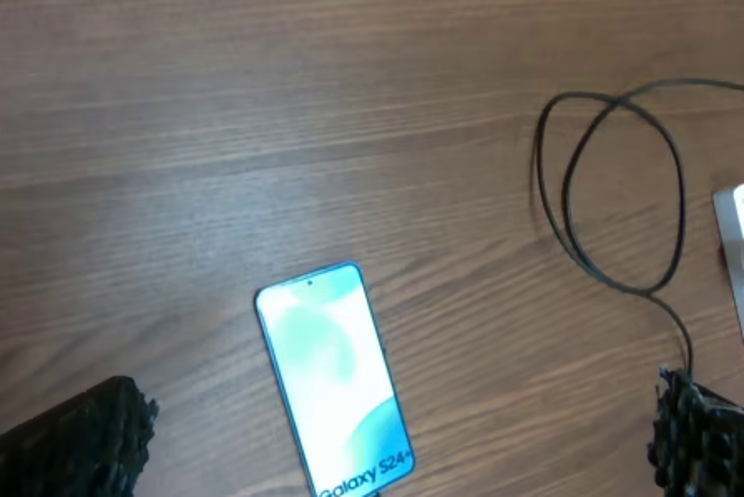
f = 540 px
the phone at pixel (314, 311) side relative to gripper (left/right) - left
approach-axis distance from the jaw tips to the phone - 23 cm
